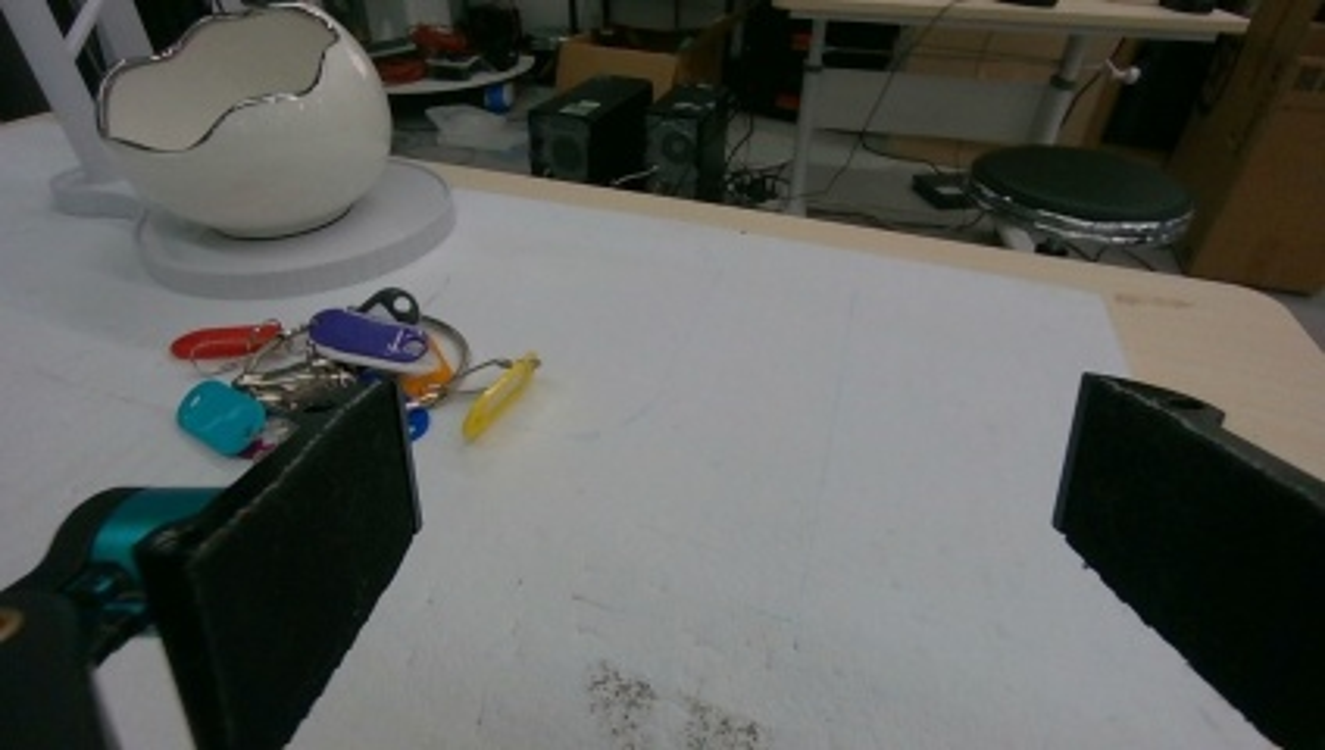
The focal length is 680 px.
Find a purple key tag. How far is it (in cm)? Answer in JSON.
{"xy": [357, 339], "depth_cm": 27.5}
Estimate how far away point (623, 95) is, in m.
1.736
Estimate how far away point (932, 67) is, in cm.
202.0
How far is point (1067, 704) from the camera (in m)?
0.178
